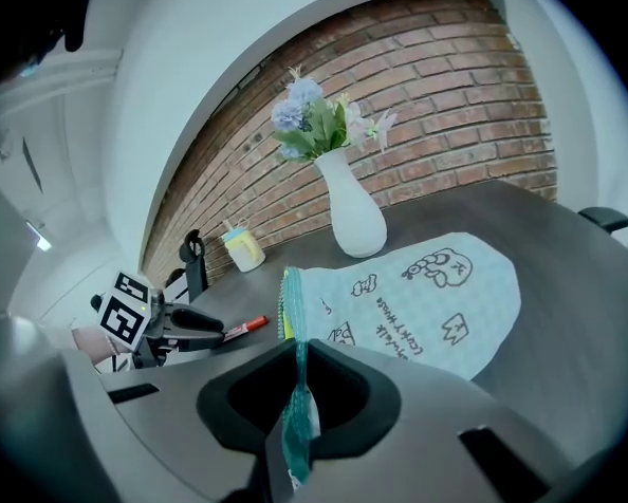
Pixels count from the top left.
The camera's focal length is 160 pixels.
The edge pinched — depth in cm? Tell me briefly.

The edge pinched appears at a camera distance of 8.3 centimeters.

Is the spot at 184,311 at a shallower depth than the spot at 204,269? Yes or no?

yes

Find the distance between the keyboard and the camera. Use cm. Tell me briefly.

I'd need a view that shows the keyboard, and this one doesn't.

